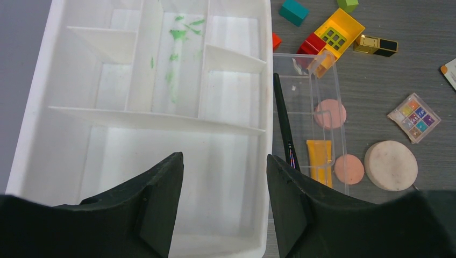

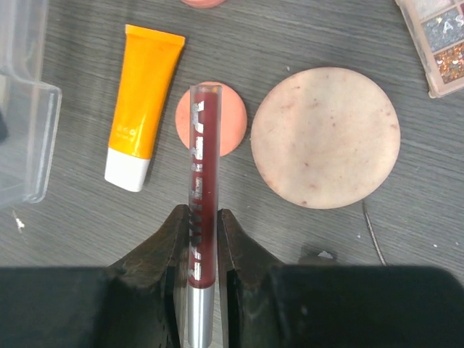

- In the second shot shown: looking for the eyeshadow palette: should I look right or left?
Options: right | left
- right
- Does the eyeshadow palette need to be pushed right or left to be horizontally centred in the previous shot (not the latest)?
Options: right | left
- left
